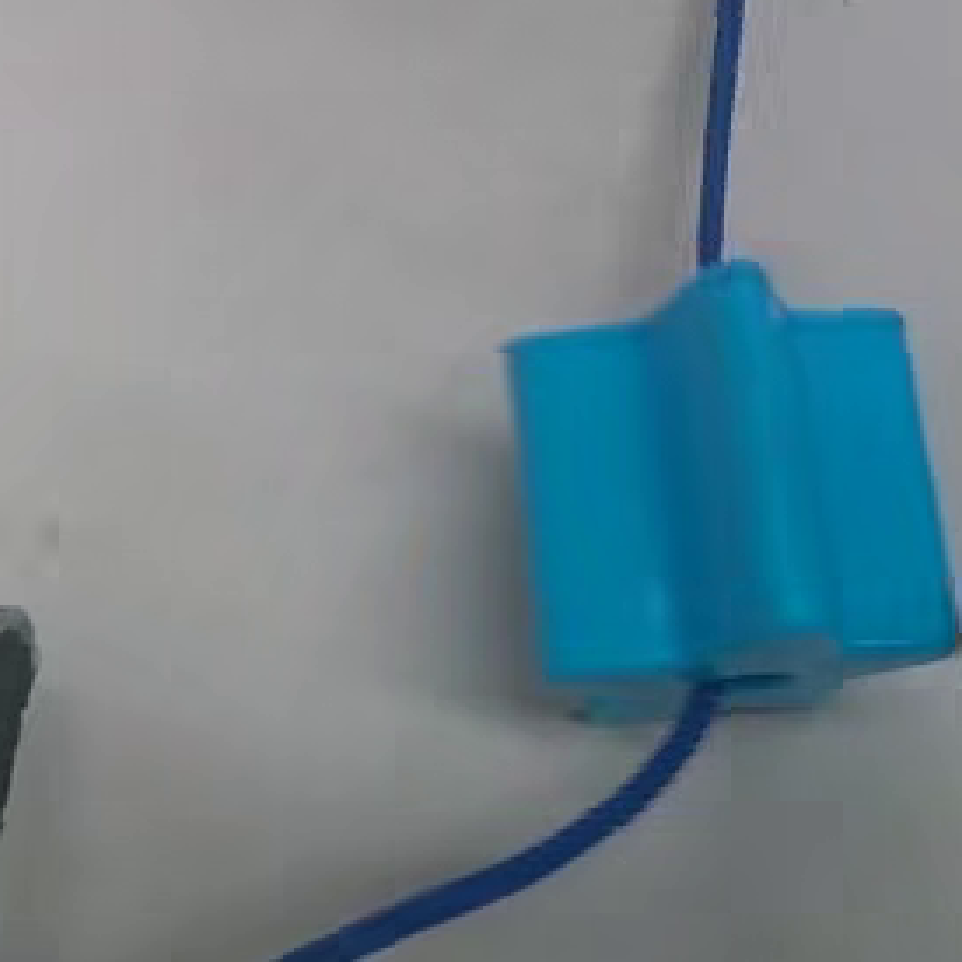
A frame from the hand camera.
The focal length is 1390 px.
**Question:** To sit in the horizontal centre of the image, should the light blue block @ column 725, row 470 move right or left?
**Answer:** Left.

**Question:** Is the light blue block @ column 725, row 470 thinner than 41 millimetres across? Write 1 for yes and 0 for no.
**Answer:** 1

